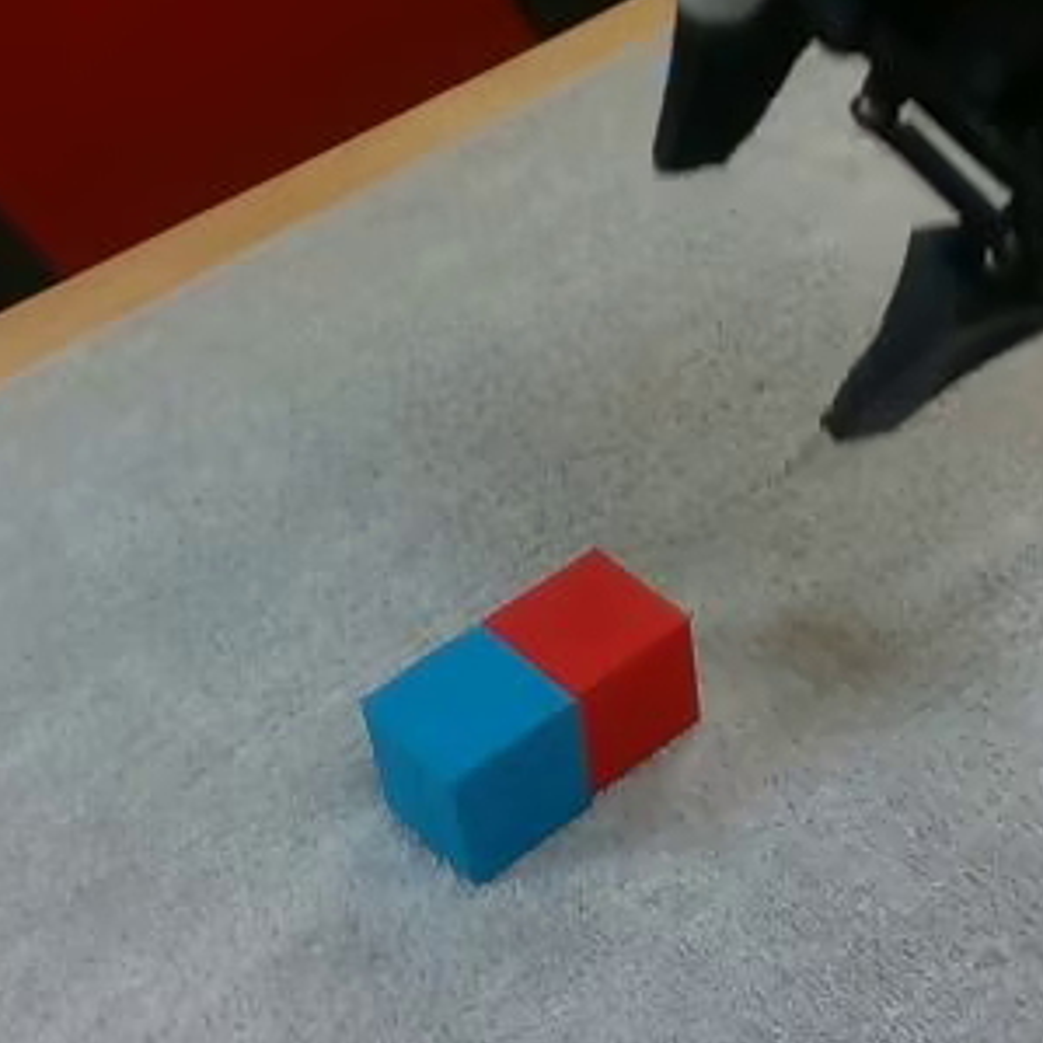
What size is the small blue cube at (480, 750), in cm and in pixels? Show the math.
True size ≈ 5.2 cm
Endpoints: (416, 664), (543, 835)
Apparent size = √((543 - 416)² + (835 - 664)²) = 213 px
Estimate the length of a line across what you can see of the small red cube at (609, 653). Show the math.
True size ≈ 5.1 cm
Endpoints: (556, 572), (667, 742)
Apparent size = √((667 - 556)² + (742 - 572)²) = 203 px
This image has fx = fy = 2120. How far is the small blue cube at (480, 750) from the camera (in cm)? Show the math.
Depth = focal length × true size / apparent size = 2120 × 5.2 / 213 = 51.8 cm
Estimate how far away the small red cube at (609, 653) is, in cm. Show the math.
Depth = focal length × true size / apparent size = 2120 × 5.1 / 203 = 53.3 cm
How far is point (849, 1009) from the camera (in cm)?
47.8
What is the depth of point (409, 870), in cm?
52.0
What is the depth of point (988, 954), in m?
0.485
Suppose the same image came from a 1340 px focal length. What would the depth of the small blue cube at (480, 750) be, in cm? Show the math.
Depth = focal length × true size / apparent size = 1340 × 5.2 / 213 = 32.7 cm
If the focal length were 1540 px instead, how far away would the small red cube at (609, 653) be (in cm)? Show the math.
Depth = focal length × true size / apparent size = 1540 × 5.1 / 203 = 38.7 cm
